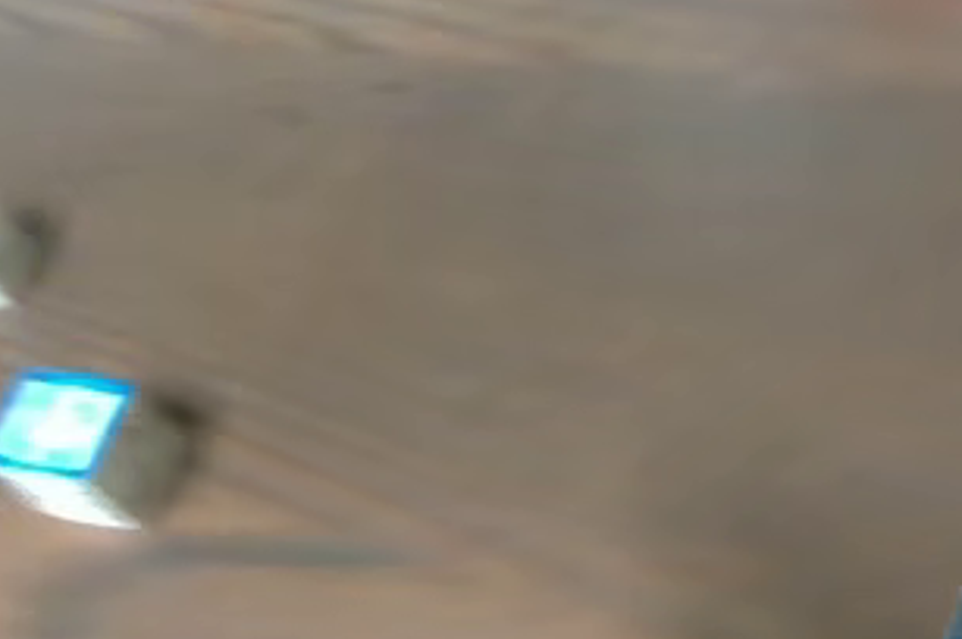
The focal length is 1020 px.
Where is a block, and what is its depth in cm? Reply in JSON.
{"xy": [83, 449], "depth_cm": 25.7}
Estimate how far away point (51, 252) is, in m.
0.362
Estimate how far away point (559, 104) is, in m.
0.333
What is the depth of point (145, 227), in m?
0.355
